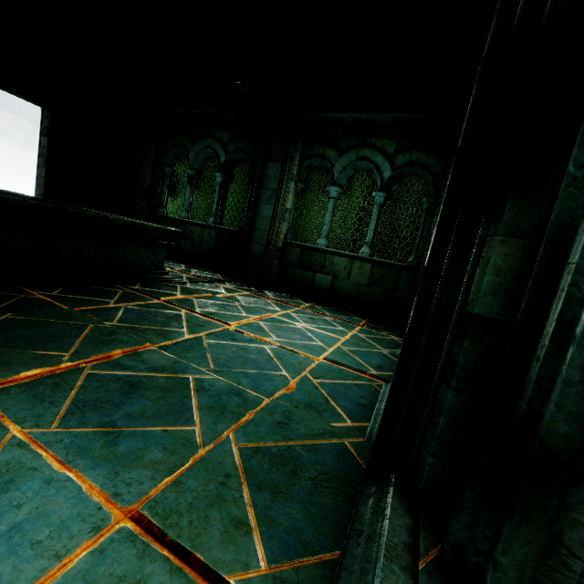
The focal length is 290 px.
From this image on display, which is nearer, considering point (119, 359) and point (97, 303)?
point (119, 359)

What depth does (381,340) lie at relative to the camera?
4.33m

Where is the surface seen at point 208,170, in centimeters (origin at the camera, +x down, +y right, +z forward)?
(-1916, -1314, 4594)

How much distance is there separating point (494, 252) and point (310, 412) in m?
1.46

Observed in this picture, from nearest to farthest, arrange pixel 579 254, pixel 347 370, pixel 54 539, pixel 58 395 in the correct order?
1. pixel 579 254
2. pixel 54 539
3. pixel 58 395
4. pixel 347 370

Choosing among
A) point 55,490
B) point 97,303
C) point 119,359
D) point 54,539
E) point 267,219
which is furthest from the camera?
point 267,219

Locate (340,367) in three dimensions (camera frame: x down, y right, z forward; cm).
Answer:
(75, 49, 291)

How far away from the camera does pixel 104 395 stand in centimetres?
168

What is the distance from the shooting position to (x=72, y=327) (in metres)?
2.42

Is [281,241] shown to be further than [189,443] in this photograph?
Yes

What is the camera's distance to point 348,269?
6.04m

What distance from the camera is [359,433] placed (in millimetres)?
1845

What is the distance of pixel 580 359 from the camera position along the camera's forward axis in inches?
25.1

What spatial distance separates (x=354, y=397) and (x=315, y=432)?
711 millimetres

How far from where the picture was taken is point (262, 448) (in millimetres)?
1484

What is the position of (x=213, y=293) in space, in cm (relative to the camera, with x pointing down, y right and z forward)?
(2, -137, 511)

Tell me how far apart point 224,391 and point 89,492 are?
958 mm

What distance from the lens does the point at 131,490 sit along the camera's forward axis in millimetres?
1140

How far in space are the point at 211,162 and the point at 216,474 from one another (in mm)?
51531

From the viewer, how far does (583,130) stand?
76 centimetres

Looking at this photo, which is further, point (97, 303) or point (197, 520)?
point (97, 303)

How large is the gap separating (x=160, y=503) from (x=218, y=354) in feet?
5.21

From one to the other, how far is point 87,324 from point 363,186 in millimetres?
17831
